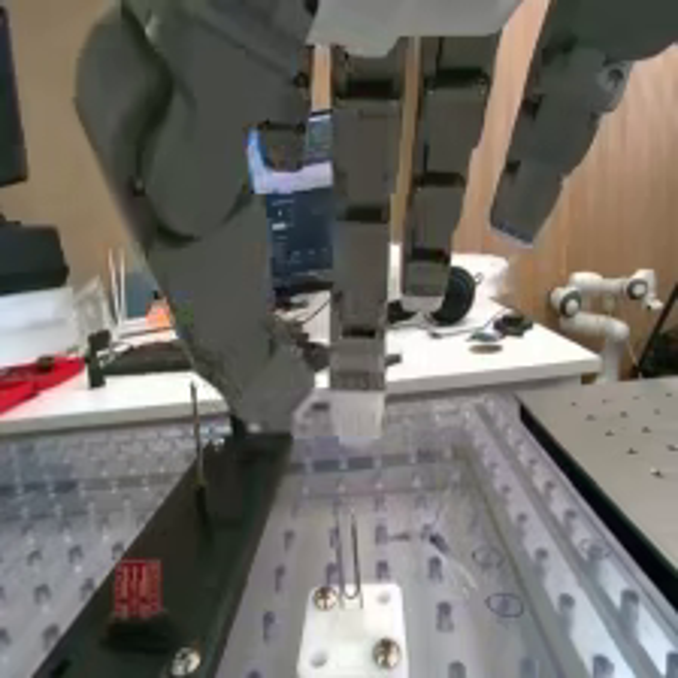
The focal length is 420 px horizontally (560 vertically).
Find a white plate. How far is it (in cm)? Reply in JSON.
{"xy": [352, 643], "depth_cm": 15.2}
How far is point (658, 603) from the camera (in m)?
0.162
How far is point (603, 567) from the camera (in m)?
0.182
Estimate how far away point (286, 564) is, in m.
0.206
